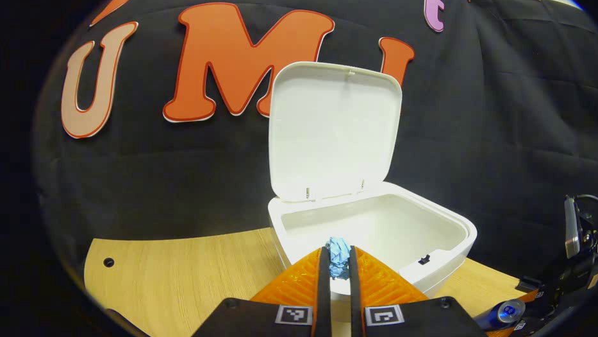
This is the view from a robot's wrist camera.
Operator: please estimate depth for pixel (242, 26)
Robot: Roughly 329 mm
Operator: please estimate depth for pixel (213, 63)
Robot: Roughly 352 mm
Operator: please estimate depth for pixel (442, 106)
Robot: Roughly 637 mm
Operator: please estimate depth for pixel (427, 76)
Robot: Roughly 557 mm
